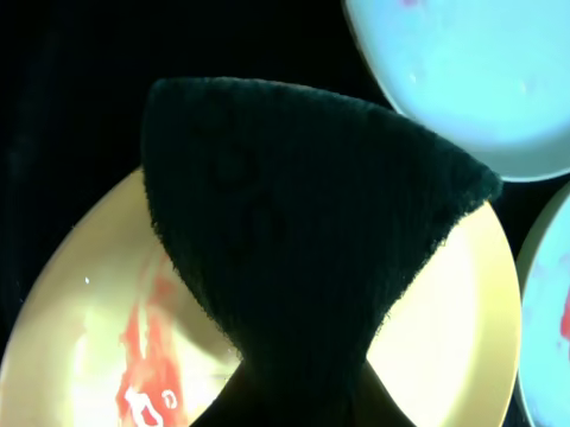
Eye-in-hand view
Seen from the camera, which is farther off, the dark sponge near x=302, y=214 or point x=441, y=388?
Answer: Point x=441, y=388.
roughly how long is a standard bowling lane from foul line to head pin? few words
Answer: About 18 metres (60 feet)
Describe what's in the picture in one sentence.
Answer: A dark, fuzzy-edged, wedge-shaped object is in front of a cream plate with red marks, with two pale blue plates partly visible at the right on a black surface.
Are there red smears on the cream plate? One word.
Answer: Yes
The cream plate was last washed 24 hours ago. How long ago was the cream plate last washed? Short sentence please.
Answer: It was last washed 24 hours ago.
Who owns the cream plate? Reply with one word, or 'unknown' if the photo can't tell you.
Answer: Unknown
